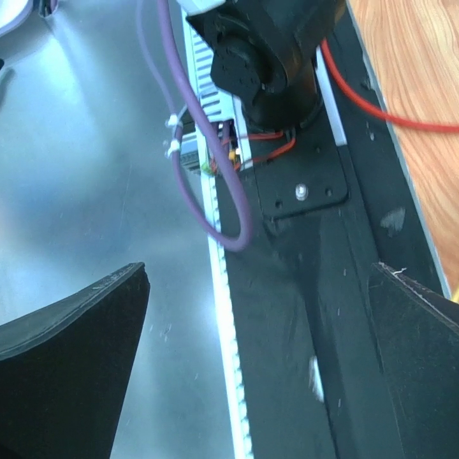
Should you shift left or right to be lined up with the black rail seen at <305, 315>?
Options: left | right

right

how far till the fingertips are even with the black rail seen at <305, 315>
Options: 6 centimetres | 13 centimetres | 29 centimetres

6 centimetres

